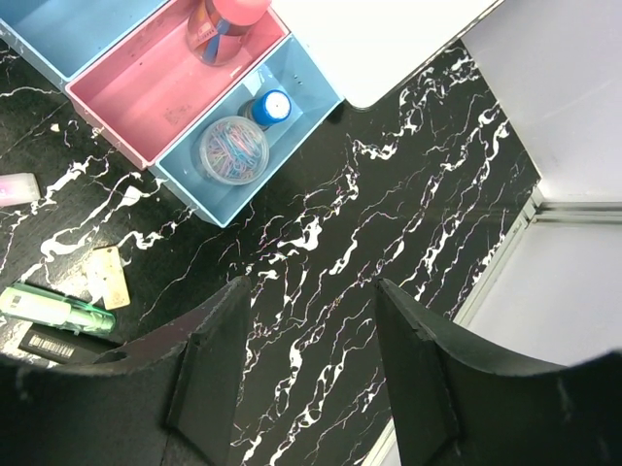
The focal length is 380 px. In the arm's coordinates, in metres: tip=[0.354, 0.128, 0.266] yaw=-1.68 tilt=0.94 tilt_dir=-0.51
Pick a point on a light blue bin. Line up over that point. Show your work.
Light blue bin: pixel (288, 70)
Going straight down, the gripper lands at: (193, 249)
Error right in the image ≈ 0.086 m
Error up in the image ≈ 0.174 m
Image right, in the arm's axes = (cos(yaw), sin(yaw)) = (cos(-1.68), sin(-1.68)) = (-0.109, -0.994)
Image up, in the arm's axes = (-sin(yaw), cos(yaw)) = (0.994, -0.109)
Move = error right × image right + error up × image up = 0.086 × (-0.109, -0.994) + 0.174 × (0.994, -0.109) = (0.164, -0.104) m
New position = tip + move = (0.354, 0.128) + (0.164, -0.104) = (0.518, 0.024) m
Distance to move = √(0.164² + (-0.104)²) = 0.194 m
Lined up already (within 0.02 m)? 0.194 ≥ 0.02, so no
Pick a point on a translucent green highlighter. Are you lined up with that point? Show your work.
Translucent green highlighter: pixel (24, 301)
Going straight down, the gripper lands at: (193, 249)
Error right in the image ≈ -0.136 m
Error up in the image ≈ -0.036 m
Image right, in the arm's axes = (cos(yaw), sin(yaw)) = (cos(-1.68), sin(-1.68)) = (-0.109, -0.994)
Image up, in the arm's axes = (-sin(yaw), cos(yaw)) = (0.994, -0.109)
Move = error right × image right + error up × image up = -0.136 × (-0.109, -0.994) + (-0.036) × (0.994, -0.109) = (-0.021, 0.139) m
New position = tip + move = (0.354, 0.128) + (-0.021, 0.139) = (0.333, 0.267) m
Distance to move = √((-0.021)² + 0.139²) = 0.141 m
Lined up (within 0.02 m)? 0.141 ≥ 0.02, so no
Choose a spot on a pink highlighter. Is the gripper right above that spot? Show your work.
Pink highlighter: pixel (17, 188)
Going straight down, the gripper lands at: (193, 249)
Error right in the image ≈ -0.137 m
Error up in the image ≈ 0.054 m
Image right, in the arm's axes = (cos(yaw), sin(yaw)) = (cos(-1.68), sin(-1.68)) = (-0.109, -0.994)
Image up, in the arm's axes = (-sin(yaw), cos(yaw)) = (0.994, -0.109)
Move = error right × image right + error up × image up = -0.137 × (-0.109, -0.994) + 0.054 × (0.994, -0.109) = (0.069, 0.130) m
New position = tip + move = (0.354, 0.128) + (0.069, 0.130) = (0.423, 0.258) m
Distance to move = √(0.069² + 0.130²) = 0.147 m
Lined up (within 0.02 m)? 0.147 ≥ 0.02, so no
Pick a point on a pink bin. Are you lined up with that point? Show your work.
Pink bin: pixel (148, 89)
Going straight down, the gripper lands at: (193, 249)
Error right in the image ≈ -0.038 m
Error up in the image ≈ 0.148 m
Image right, in the arm's axes = (cos(yaw), sin(yaw)) = (cos(-1.68), sin(-1.68)) = (-0.109, -0.994)
Image up, in the arm's axes = (-sin(yaw), cos(yaw)) = (0.994, -0.109)
Move = error right × image right + error up × image up = -0.038 × (-0.109, -0.994) + 0.148 × (0.994, -0.109) = (0.151, 0.022) m
New position = tip + move = (0.354, 0.128) + (0.151, 0.022) = (0.505, 0.150) m
Distance to move = √(0.151² + 0.022²) = 0.153 m
Lined up (within 0.02 m)? 0.153 ≥ 0.02, so no
